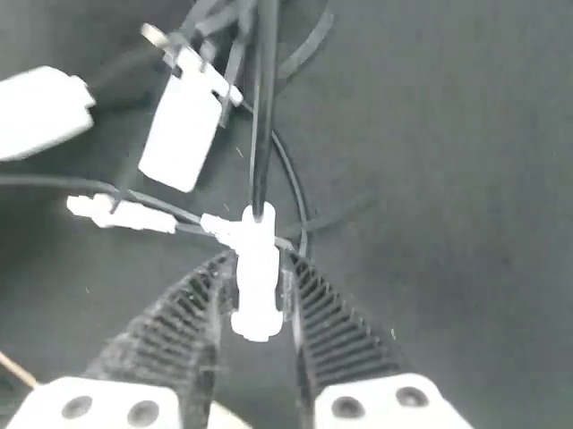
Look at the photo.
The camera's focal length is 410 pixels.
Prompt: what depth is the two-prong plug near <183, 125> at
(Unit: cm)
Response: Close to 20.4 cm.

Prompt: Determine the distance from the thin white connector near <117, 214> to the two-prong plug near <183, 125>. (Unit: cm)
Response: Approximately 6.3 cm.

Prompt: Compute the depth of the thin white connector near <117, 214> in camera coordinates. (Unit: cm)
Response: About 22.2 cm from the camera.

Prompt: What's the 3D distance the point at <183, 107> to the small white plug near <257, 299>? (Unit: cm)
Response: approx 11.9 cm

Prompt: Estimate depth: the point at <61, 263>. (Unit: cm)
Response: About 22.7 cm.

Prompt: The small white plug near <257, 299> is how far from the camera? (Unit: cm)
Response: About 12.3 cm from the camera.

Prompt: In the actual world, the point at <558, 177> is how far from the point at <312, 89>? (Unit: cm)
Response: 16.2 cm or so.

